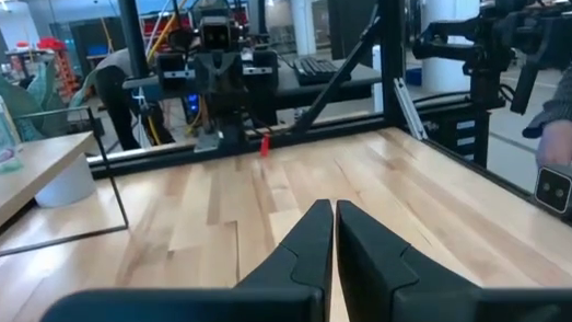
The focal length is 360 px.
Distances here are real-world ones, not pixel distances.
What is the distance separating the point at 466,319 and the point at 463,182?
406mm

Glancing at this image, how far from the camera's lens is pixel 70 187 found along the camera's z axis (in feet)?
1.611

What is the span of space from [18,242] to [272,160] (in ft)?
1.064

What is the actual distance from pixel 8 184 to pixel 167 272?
0.161 meters

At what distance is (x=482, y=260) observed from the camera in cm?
29.2

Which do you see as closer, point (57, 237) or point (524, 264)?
point (524, 264)

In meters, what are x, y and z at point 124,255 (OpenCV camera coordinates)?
(-0.167, 0.098, 0.375)

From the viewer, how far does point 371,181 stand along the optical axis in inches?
16.95

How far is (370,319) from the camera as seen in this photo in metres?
0.069

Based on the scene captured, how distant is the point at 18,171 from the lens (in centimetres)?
35.8

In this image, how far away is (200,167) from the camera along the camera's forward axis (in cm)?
54.0

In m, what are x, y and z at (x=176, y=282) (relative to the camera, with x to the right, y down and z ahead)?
(-0.099, 0.109, 0.327)

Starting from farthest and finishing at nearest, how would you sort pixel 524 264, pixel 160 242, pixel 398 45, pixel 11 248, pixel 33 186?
pixel 398 45, pixel 11 248, pixel 160 242, pixel 33 186, pixel 524 264

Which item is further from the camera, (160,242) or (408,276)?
(160,242)

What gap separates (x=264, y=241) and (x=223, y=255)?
1.63 inches

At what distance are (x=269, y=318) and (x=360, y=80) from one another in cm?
77.7

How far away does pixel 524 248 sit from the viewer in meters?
0.294

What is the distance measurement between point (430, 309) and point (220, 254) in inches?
12.89

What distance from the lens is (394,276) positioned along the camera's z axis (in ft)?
0.202

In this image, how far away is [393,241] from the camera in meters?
0.076

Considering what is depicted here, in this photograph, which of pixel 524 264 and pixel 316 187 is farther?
pixel 316 187

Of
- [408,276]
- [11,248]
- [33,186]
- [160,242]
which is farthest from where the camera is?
[11,248]

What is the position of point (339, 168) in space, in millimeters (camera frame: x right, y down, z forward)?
(72, 9, 472)
